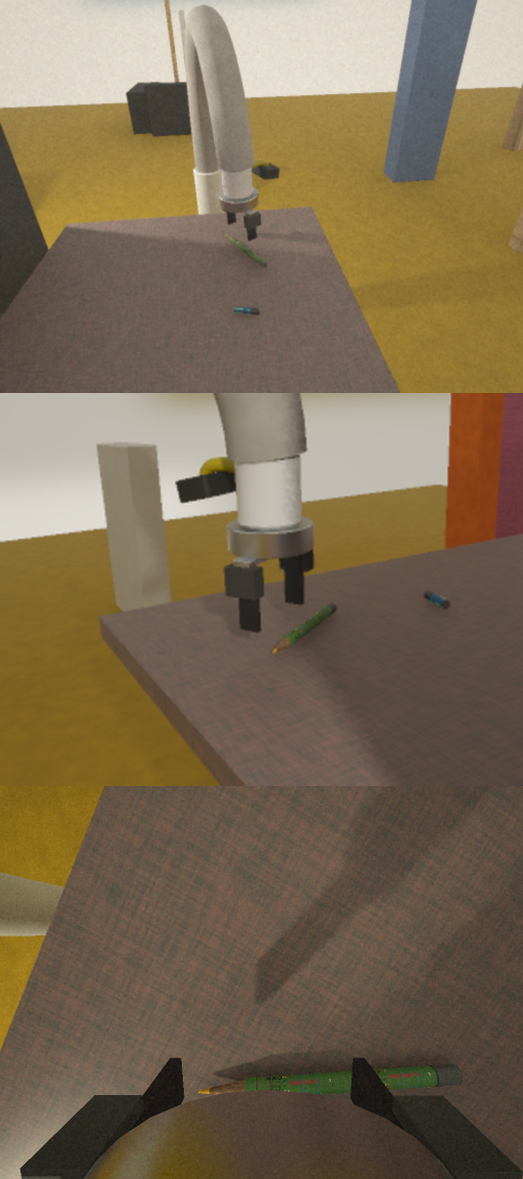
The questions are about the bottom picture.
<question>What's the distance from my viewpoint to the marker seen at (343, 1081)?
1) 8.3 cm 2) 14.6 cm</question>
<answer>2</answer>
<question>What's the distance to pixel (295, 908) from the camera position?
1) 13.9 cm 2) 7.6 cm</question>
<answer>1</answer>
<question>Work out how far pixel (183, 973) is from the camera's viewpoint.
1) 14.5 cm 2) 9.9 cm</question>
<answer>1</answer>
<question>Pixel (21, 1037) is how far from the camera?
1) 15.1 cm 2) 27.2 cm</question>
<answer>1</answer>
<question>Could you estimate how far pixel (485, 856) is from the camera?
1) 13.5 cm 2) 7.8 cm</question>
<answer>1</answer>
<question>Calculate the distance from pixel (295, 908) to the marker seen at (343, 1081).
1) 6.6 cm 2) 14.3 cm 3) 4.4 cm 4) 9.7 cm</question>
<answer>4</answer>
<question>How far off is pixel (466, 871) from whoever took this picture?
1) 19.1 cm 2) 13.6 cm</question>
<answer>2</answer>
<question>Let me check the distance from pixel (213, 787) to pixel (485, 856).
1) 51.0 cm 2) 14.0 cm 3) 26.7 cm</question>
<answer>2</answer>
